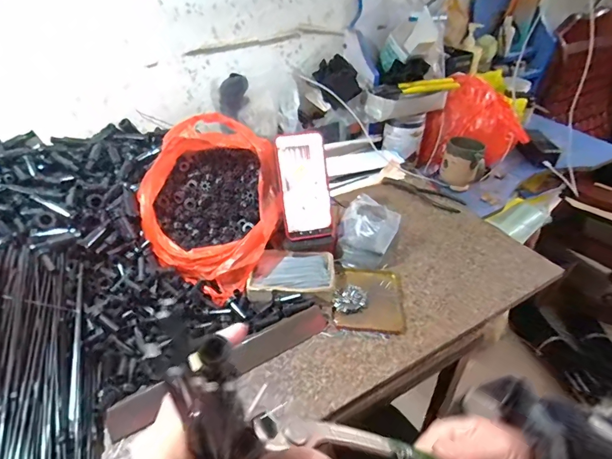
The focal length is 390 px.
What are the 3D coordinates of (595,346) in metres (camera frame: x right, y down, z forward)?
(1.005, 0.408, 1.360)

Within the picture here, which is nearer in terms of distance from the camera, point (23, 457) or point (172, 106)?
point (23, 457)

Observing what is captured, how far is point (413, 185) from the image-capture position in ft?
2.776

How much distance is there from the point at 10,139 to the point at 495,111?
100.5cm

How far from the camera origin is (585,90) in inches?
59.82

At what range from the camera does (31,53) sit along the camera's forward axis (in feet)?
2.167

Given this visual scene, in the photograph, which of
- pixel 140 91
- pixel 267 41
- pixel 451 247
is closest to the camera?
pixel 451 247

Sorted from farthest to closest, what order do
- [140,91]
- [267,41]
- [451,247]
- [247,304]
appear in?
[267,41] → [140,91] → [451,247] → [247,304]

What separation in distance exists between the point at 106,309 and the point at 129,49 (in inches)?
19.88

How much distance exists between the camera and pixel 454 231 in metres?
0.715

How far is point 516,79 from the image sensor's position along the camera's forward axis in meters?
1.141

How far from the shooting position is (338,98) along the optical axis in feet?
2.852

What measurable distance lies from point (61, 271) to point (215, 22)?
556 millimetres

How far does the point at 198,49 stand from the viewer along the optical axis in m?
0.791

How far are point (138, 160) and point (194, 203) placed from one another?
0.141 m

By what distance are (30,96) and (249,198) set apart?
0.438m

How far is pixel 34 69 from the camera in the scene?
0.674 metres

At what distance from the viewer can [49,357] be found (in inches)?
17.55

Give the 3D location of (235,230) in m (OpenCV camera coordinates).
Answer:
(-0.111, 0.001, 0.614)

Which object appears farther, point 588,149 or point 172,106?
point 588,149

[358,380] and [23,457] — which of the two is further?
[358,380]

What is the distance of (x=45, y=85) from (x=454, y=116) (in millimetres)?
870

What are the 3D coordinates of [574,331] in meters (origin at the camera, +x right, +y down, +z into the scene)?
(0.956, 0.363, 1.394)
